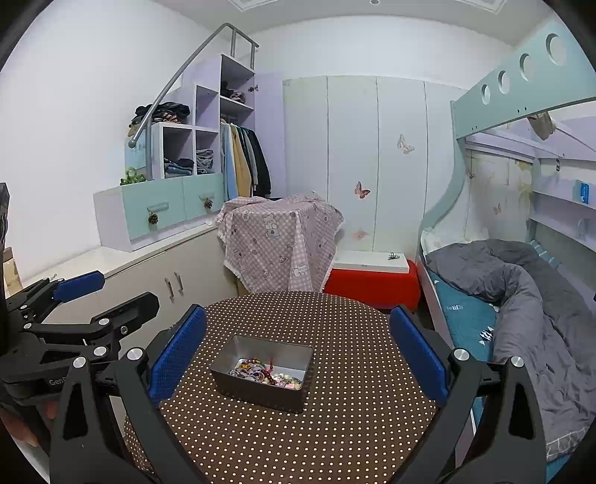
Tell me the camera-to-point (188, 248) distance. 1.03 metres.
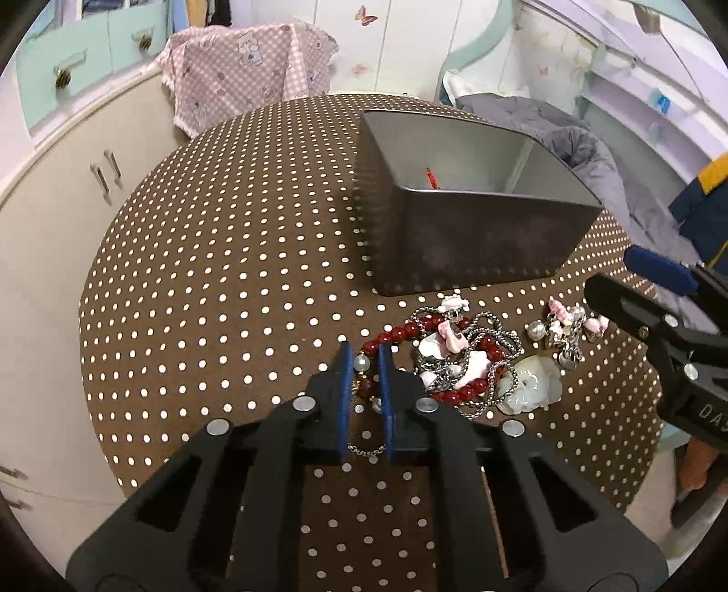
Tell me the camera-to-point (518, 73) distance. 1.23 metres.
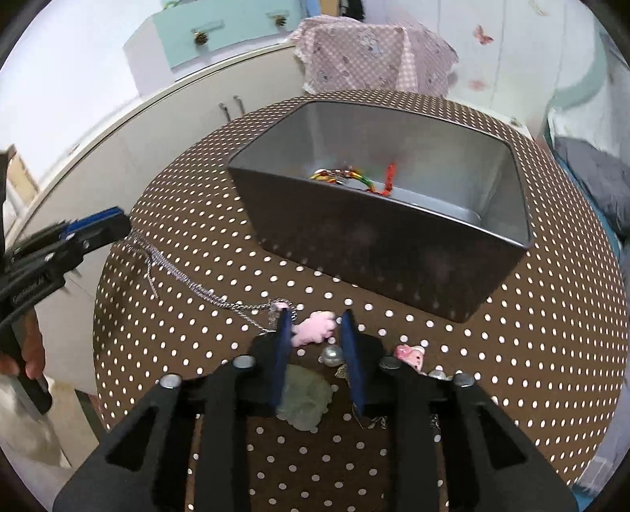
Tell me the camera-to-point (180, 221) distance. 0.19 metres.
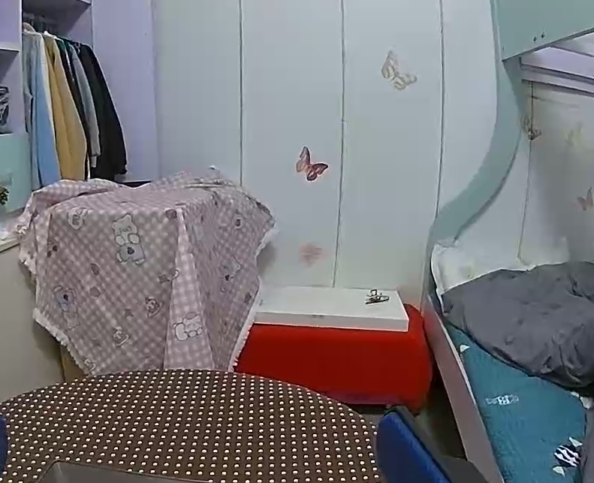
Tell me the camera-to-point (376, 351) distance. 1.56 metres.
